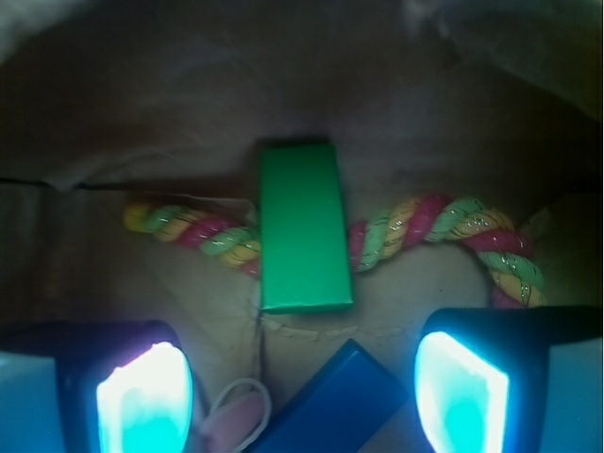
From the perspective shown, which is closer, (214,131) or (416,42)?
(416,42)

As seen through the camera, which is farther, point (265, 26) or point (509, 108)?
point (509, 108)

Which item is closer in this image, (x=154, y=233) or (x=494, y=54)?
(x=494, y=54)

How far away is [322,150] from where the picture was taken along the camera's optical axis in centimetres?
12.2

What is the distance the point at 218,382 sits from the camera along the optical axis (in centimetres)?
13.6

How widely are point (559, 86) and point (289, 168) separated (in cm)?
8.6

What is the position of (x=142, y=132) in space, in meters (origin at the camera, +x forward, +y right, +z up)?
(0.118, -0.056, 0.038)

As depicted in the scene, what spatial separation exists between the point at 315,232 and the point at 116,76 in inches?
3.06

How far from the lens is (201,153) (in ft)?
0.444

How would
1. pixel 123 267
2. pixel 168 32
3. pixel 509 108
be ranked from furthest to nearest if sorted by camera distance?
pixel 123 267 > pixel 509 108 > pixel 168 32

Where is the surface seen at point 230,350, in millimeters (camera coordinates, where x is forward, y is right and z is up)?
(137, -25, -54)

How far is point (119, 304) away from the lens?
0.482ft

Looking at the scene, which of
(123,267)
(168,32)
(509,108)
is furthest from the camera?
(123,267)

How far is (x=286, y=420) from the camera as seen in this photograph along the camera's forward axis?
0.124m

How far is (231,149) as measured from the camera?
13.3 cm

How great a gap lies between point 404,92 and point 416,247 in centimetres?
6.5

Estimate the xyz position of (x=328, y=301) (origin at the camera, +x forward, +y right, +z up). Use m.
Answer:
(0.100, 0.013, -0.023)

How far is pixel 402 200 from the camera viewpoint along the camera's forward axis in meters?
0.133

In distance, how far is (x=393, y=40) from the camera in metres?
0.085

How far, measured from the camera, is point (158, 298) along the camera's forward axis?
145mm

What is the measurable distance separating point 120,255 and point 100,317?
0.032 meters

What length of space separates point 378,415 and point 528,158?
12.3 centimetres

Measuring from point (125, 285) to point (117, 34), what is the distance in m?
0.112
